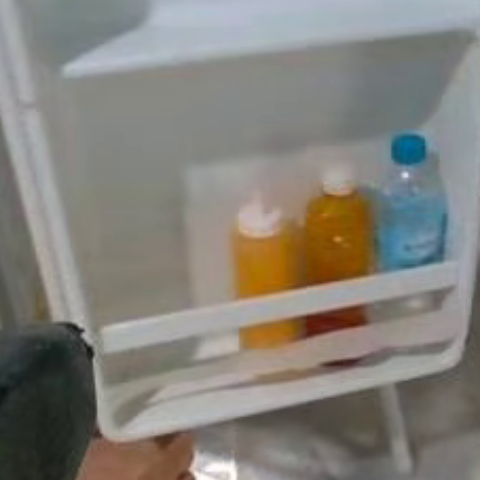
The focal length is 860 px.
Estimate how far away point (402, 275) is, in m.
0.74
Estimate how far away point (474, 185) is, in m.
0.71
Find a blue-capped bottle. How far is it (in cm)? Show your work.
Location: (411, 212)
Endpoints: (411, 132), (411, 267)
Apparent size = 267 - 132 = 135 px
Actual size ≈ 11.8 cm
Distance = focal length * actual size / apparent size = 860 * 11.8 / 135 = 75.2 cm
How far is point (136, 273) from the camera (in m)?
0.72
